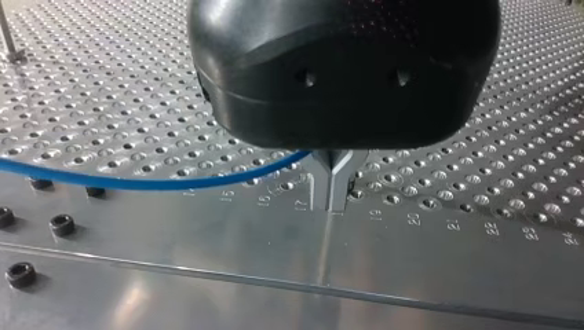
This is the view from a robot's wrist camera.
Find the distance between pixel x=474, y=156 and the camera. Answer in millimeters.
Depth: 276 mm.
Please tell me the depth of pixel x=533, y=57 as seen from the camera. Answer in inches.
17.7 in.
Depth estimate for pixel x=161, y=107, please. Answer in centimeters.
Roughly 30.0 cm.
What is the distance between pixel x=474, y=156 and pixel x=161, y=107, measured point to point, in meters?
roughly 0.218 m
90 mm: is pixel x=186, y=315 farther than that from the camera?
yes
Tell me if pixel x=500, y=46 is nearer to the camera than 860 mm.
yes
